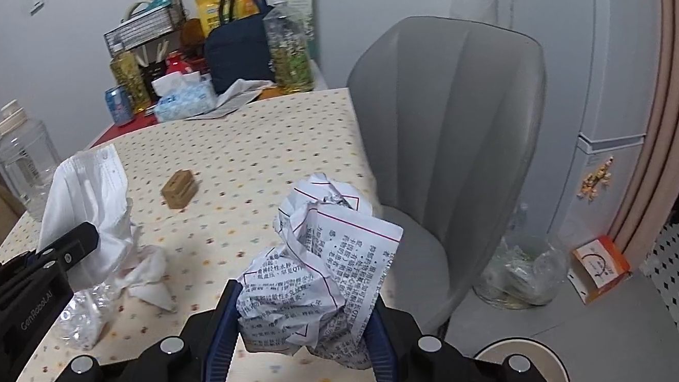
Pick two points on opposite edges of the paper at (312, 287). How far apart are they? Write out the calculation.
True size ~ 6.2 cm
Opposite edges: (298, 349), (338, 182)
Size in the image = sqrt((338 - 298)**2 + (349 - 182)**2) = 172 px
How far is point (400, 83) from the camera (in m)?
0.647
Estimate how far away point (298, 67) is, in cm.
65.1
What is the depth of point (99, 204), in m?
0.191
